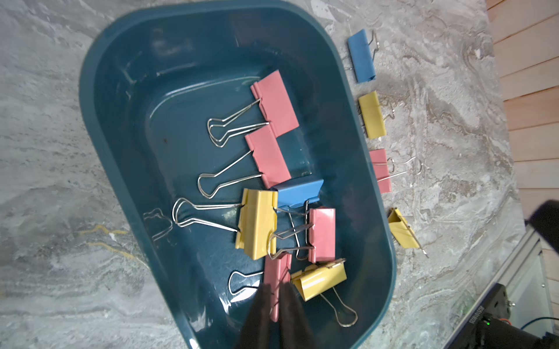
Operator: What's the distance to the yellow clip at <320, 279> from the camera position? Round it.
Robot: ~19 cm.
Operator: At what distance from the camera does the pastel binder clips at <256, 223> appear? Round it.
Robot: ~15 cm.
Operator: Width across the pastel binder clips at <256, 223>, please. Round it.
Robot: ~3 cm.
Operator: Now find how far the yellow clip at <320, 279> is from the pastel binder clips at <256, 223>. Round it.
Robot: ~9 cm.
